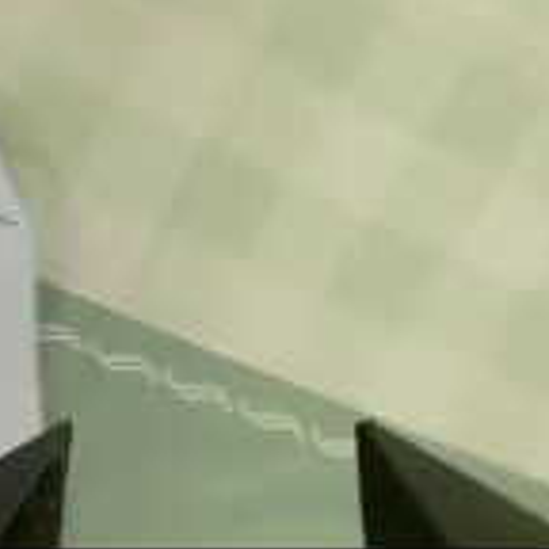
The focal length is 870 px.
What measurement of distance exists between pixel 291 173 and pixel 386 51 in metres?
0.064

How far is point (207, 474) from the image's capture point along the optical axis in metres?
0.387

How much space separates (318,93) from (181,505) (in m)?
0.189

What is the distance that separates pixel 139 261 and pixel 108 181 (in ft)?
0.118

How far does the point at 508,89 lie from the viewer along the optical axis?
37.8 centimetres

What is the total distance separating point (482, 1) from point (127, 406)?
22.6 cm

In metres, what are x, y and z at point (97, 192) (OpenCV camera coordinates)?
(-0.074, -0.034, 0.360)

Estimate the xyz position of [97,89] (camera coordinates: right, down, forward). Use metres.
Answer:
(-0.072, -0.076, 0.352)

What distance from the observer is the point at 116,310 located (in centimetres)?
36.9

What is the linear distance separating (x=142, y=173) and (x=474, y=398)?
0.583ft

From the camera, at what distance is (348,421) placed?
1.288 ft

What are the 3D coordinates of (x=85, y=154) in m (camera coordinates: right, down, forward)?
(-0.078, -0.050, 0.356)

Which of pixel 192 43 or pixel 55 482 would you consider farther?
pixel 192 43

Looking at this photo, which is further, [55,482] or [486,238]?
[486,238]

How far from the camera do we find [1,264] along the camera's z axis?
1.135 ft

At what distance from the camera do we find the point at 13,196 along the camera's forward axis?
1.155 ft

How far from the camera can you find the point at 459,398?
398 millimetres

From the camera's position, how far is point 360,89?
36.9 cm

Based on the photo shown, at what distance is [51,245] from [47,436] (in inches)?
7.61

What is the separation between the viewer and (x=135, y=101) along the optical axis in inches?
13.98

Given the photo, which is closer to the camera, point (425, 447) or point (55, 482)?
point (55, 482)
